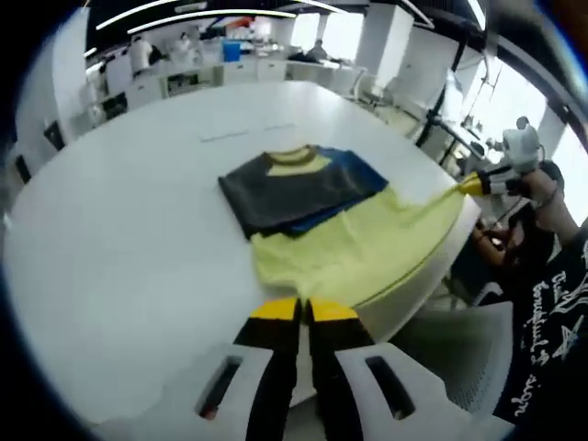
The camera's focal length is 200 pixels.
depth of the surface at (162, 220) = 279 millimeters
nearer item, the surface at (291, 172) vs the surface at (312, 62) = the surface at (291, 172)
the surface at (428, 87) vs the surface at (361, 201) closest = the surface at (361, 201)
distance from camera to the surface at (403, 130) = 2995 millimeters
